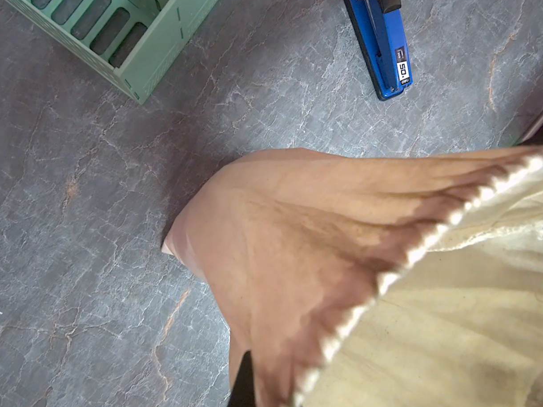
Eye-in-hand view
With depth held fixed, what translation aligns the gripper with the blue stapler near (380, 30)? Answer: 0.140m right; 0.090m up
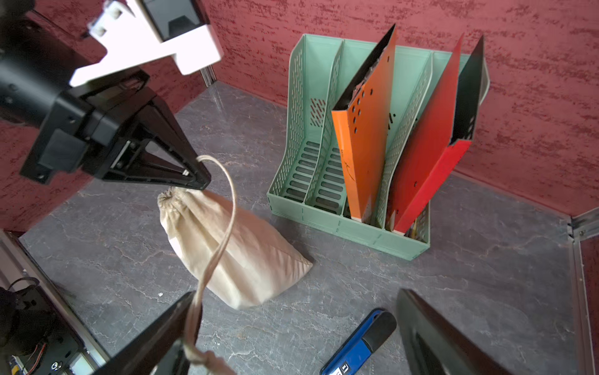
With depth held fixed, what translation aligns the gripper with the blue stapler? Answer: 0.098m right; 0.285m down
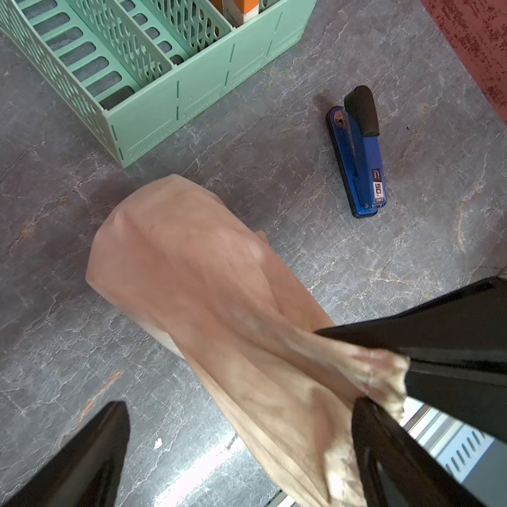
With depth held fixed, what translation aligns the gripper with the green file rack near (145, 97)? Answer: 0.089m left; 0.088m up
